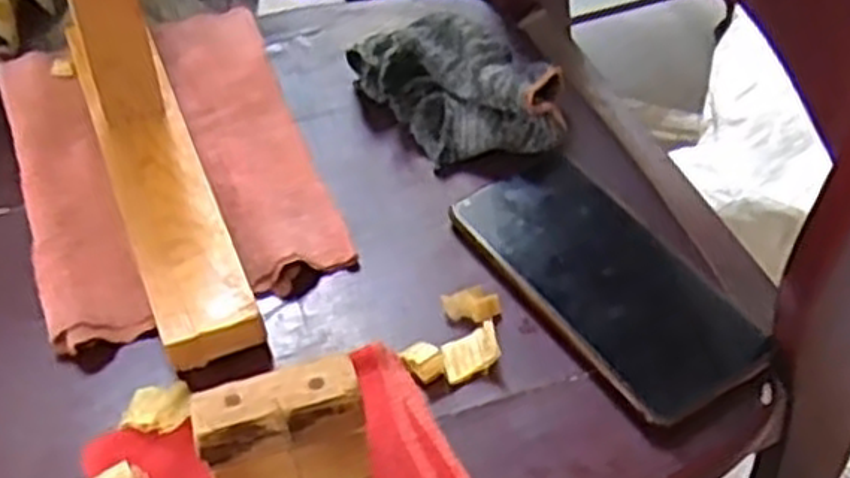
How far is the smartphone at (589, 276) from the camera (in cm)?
48.7
